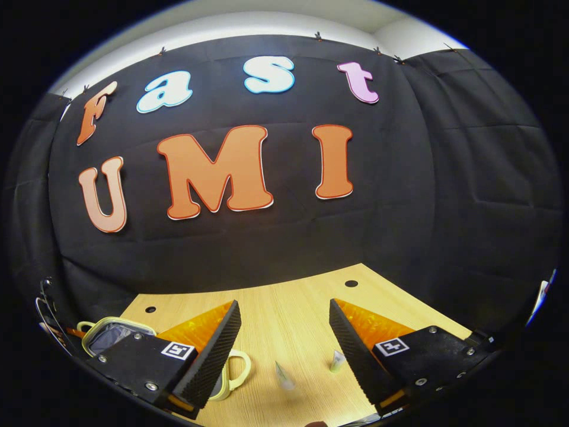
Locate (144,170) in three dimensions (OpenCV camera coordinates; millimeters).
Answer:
(-454, -164, 478)

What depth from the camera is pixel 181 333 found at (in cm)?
7.7

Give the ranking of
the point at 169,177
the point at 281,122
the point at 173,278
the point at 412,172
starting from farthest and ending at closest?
the point at 412,172
the point at 173,278
the point at 281,122
the point at 169,177

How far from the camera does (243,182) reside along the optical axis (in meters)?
0.571

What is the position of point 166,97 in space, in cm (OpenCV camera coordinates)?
(-40.0, -45.9, 43.4)

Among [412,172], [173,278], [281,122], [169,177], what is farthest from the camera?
[412,172]

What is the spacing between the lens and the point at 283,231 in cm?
66.5

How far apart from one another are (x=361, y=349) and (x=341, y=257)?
2.444 ft

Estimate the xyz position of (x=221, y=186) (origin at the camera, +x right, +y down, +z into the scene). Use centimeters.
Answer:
(-19.2, -9.5, 55.7)

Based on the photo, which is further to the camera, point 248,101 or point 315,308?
point 315,308

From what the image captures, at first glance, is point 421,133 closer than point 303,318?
No

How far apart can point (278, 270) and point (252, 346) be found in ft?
1.174

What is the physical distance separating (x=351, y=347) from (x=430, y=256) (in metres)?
0.975

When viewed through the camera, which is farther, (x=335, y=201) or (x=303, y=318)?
(x=335, y=201)

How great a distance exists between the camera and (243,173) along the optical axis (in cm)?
56.4

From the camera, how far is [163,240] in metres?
0.564

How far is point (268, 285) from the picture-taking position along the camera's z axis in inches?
28.91

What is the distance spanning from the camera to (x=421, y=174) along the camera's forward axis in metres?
0.681

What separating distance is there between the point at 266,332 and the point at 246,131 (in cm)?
70.5

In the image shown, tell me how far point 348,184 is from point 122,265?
973 millimetres

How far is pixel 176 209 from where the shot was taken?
1.775 ft

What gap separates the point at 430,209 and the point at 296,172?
66.9 centimetres

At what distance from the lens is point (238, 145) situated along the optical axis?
535mm
